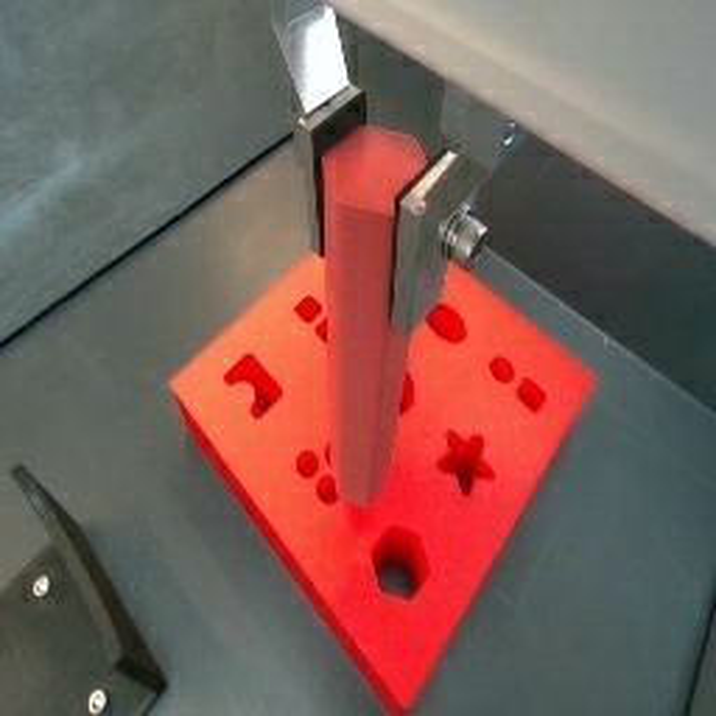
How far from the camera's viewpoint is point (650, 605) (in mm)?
301

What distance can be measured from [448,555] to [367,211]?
0.20 metres

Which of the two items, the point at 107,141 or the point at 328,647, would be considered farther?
the point at 107,141

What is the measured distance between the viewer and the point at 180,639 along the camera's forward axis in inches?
11.28

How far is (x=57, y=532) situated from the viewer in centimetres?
25.9

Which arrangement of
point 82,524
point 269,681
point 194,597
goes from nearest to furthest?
1. point 269,681
2. point 194,597
3. point 82,524

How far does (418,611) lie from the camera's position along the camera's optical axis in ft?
0.82

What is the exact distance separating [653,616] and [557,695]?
84 mm

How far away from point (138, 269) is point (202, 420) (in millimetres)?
203

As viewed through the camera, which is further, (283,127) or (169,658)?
(283,127)

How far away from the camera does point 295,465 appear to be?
29.2cm

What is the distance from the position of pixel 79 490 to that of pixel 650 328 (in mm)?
486

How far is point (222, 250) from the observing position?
0.46 meters

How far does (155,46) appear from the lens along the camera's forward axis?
46.9cm

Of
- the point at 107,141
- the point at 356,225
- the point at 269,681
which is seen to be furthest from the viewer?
the point at 107,141

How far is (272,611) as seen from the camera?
0.29 metres

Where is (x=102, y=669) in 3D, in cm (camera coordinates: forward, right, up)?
(27.1, -15.6, -14.7)

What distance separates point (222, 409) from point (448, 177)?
0.24 meters

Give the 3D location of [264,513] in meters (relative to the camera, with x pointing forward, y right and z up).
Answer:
(0.277, -0.054, -0.074)

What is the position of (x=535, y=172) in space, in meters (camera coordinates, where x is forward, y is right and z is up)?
(0.398, 0.170, 0.128)

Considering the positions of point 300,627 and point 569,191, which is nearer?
point 300,627

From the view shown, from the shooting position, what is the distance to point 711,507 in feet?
1.10

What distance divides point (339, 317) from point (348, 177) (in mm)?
37
